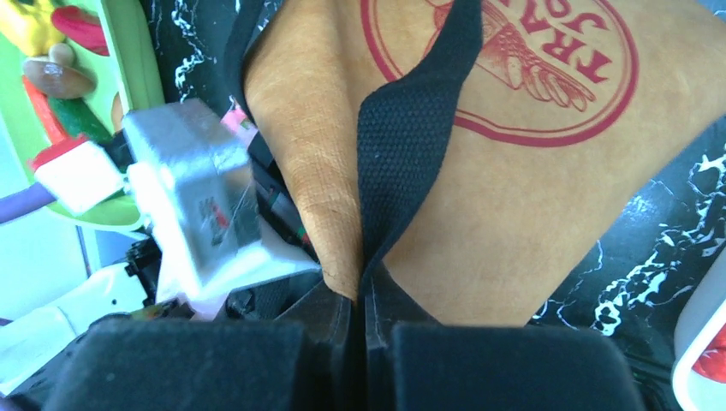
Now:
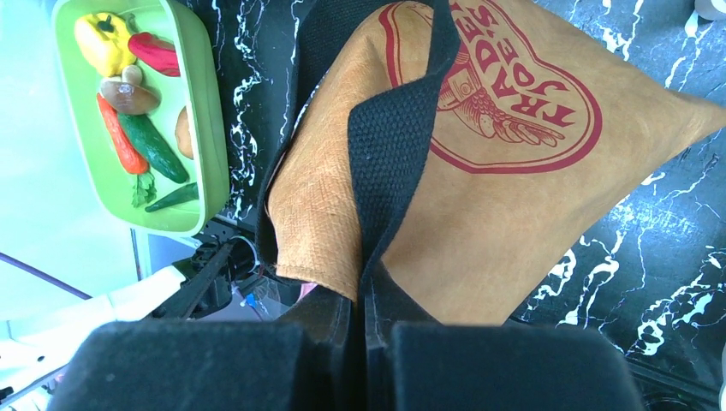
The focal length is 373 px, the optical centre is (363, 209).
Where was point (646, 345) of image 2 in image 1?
[604, 326]
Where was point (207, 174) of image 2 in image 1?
hidden
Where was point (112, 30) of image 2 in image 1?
[33, 3]
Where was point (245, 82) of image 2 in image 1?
[186, 62]
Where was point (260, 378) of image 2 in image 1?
on the gripper
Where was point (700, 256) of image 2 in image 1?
[654, 234]
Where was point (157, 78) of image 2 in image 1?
[92, 58]
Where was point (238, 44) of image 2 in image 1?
[176, 20]
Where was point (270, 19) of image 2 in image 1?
out of view
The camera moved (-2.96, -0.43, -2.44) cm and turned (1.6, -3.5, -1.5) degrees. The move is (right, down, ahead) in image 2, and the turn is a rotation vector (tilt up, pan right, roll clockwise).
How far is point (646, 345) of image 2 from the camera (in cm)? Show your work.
Match in image 1: (604, 326)
Lens distortion: small
Corrected for the turn = (604, 326) rotated by (-1.6, 3.5, 1.5) degrees = (637, 350)
Shift in x = 637 - 646 = -9 px, too small to triangulate
Depth ~ 40.6 cm
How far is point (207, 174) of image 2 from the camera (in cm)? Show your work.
Match in image 1: hidden, so can't triangulate
Depth ~ 53.6 cm
